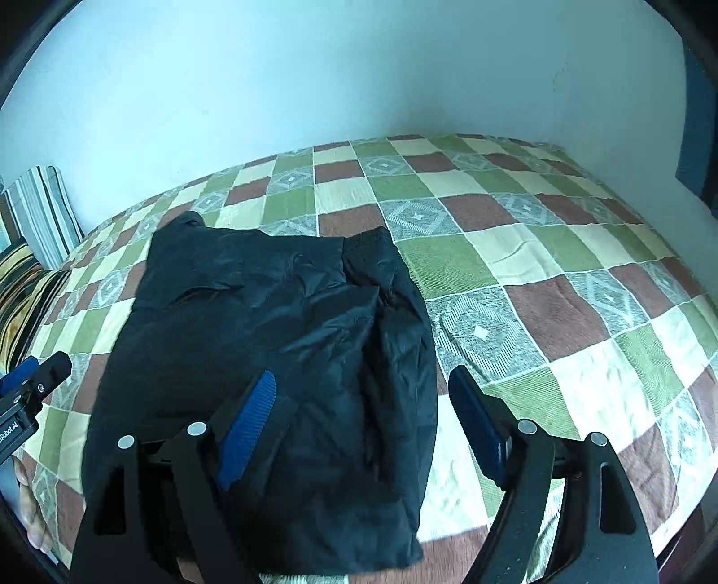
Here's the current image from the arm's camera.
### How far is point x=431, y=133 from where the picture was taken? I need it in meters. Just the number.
0.720

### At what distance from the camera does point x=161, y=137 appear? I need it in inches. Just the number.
23.4

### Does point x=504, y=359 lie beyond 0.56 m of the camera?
Nope.

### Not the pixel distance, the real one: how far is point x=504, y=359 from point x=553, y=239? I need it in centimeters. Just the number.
24.3

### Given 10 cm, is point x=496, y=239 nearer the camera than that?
Nope.

